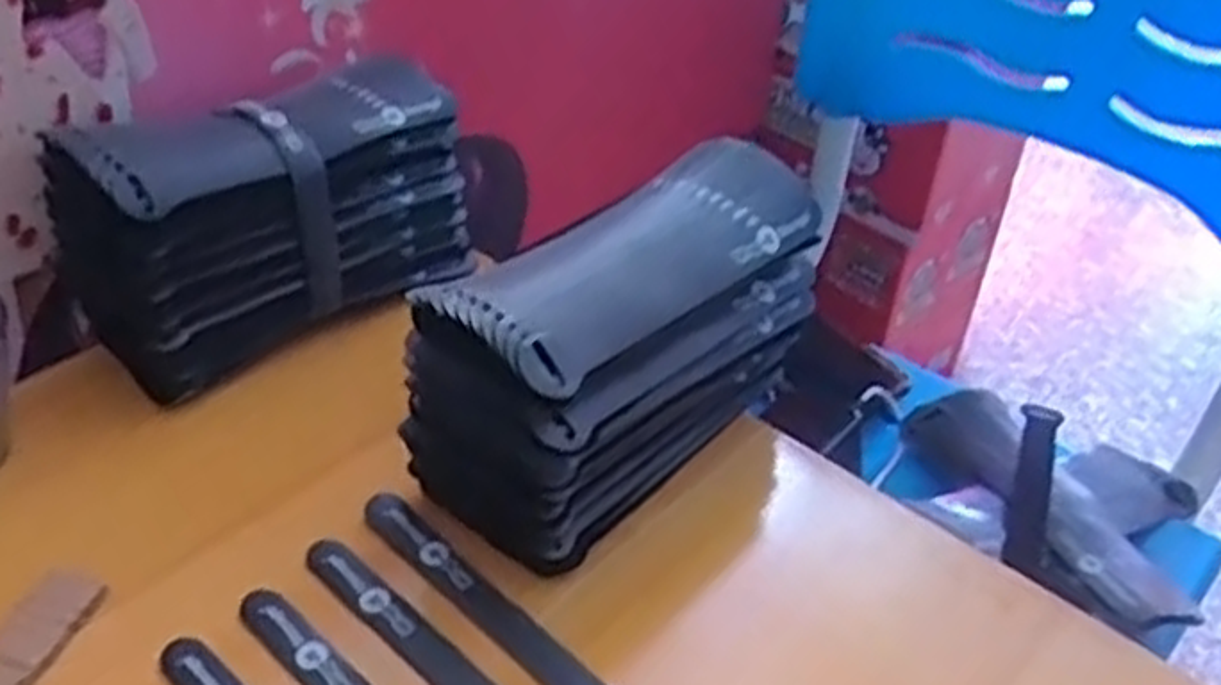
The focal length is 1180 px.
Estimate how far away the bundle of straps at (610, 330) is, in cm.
55.8
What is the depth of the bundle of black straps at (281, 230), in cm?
66.2
